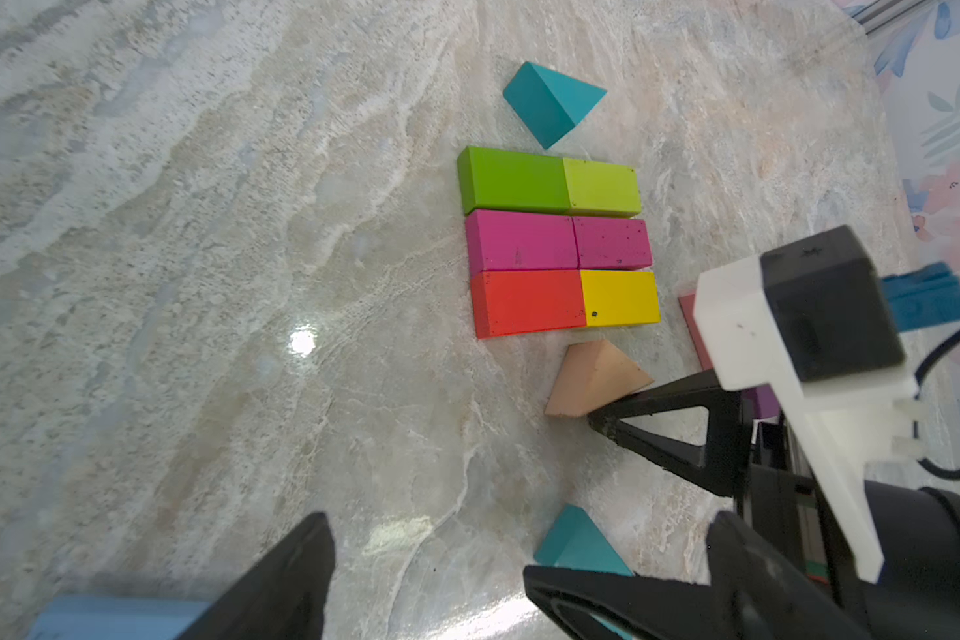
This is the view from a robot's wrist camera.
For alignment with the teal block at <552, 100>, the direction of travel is right.
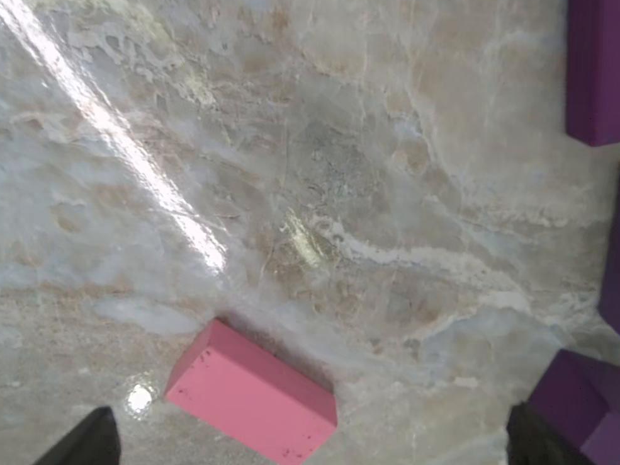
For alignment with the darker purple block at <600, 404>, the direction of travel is right.
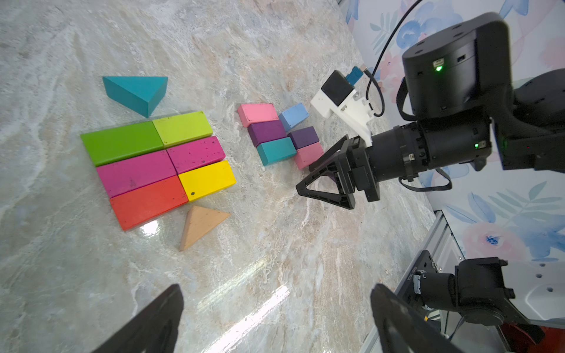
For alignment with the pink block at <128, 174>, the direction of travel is left.
